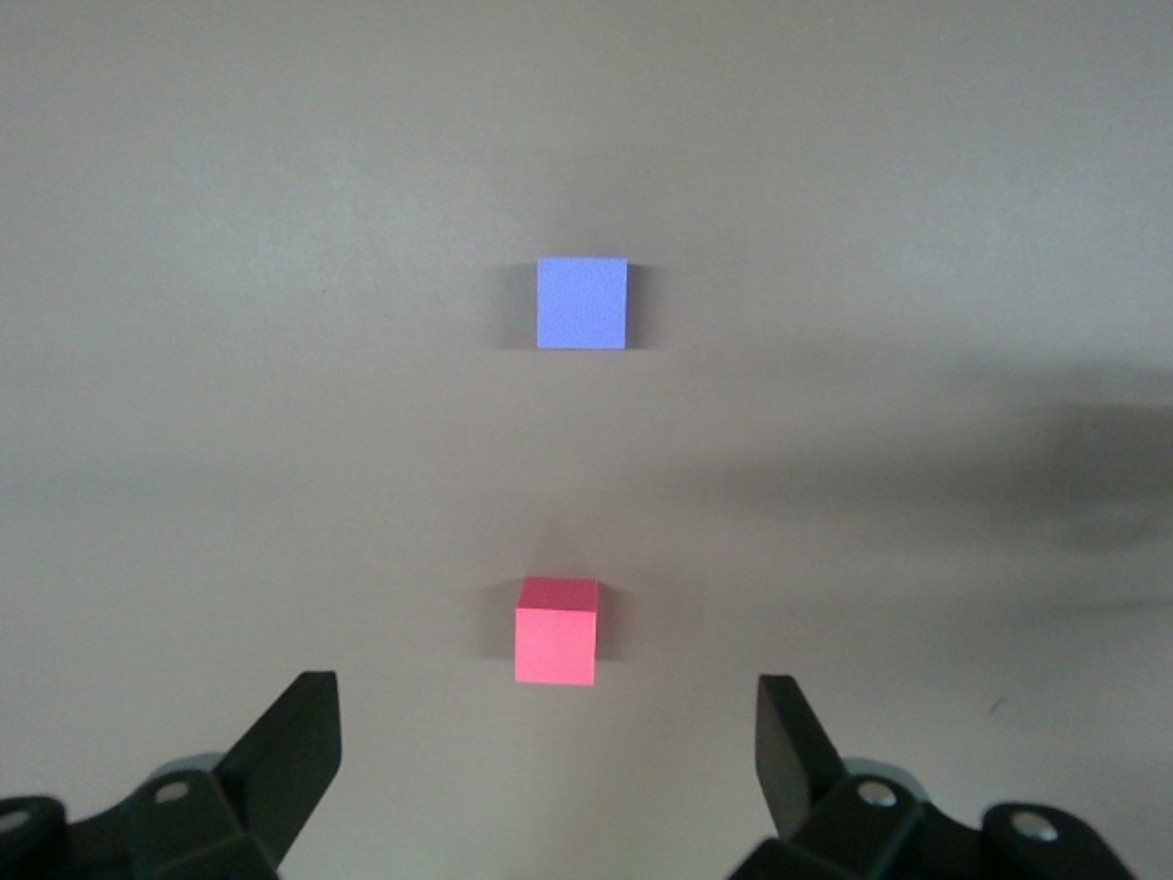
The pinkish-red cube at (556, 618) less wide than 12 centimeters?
yes
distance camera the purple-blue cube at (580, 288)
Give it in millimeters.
480 millimeters
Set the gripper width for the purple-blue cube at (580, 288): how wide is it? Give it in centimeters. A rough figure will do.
6 centimeters
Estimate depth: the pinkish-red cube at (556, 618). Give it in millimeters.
537 millimeters
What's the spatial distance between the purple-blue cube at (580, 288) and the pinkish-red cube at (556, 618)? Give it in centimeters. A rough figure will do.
24 centimeters
